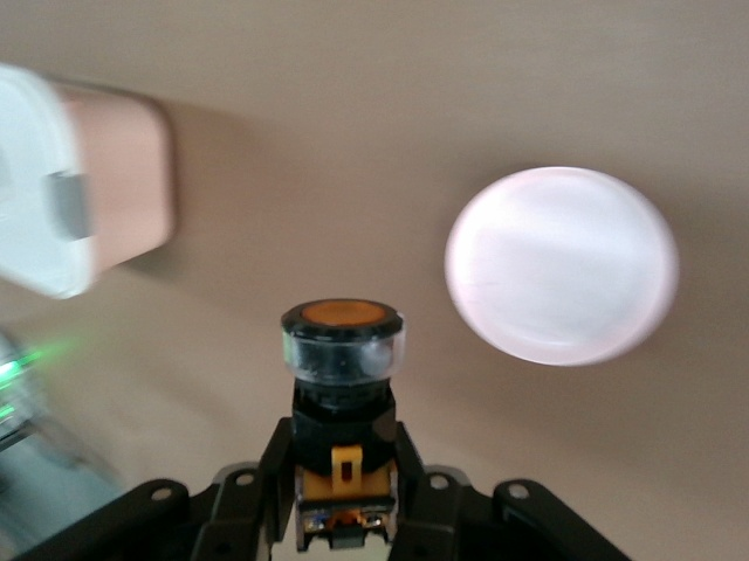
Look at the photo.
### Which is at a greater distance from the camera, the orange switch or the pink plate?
pink plate

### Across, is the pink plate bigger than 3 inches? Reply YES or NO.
YES

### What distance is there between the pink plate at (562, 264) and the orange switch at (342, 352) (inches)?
13.1

